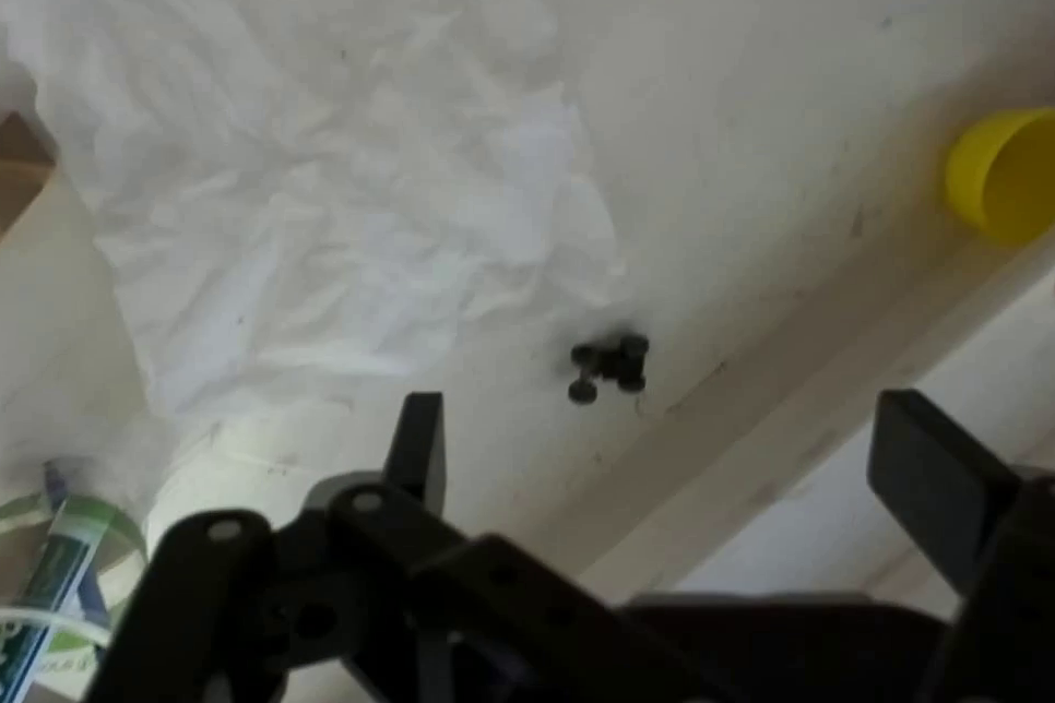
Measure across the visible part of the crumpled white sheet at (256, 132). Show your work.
Actual span ≈ 18.6 cm
Endpoints: (67, 177), (562, 60)
Span in pixels = √((562 − 67)² + (177 − 60)²) = 509 px
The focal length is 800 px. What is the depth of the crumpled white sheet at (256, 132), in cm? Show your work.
Depth = focal length × actual span / span in pixels = 800 × 18.6 / 509 = 29.2 cm
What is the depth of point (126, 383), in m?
0.33
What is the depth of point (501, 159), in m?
0.33
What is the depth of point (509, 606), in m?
0.09
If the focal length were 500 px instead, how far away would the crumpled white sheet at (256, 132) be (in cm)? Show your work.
Depth = focal length × actual span / span in pixels = 500 × 18.6 / 509 = 18.3 cm
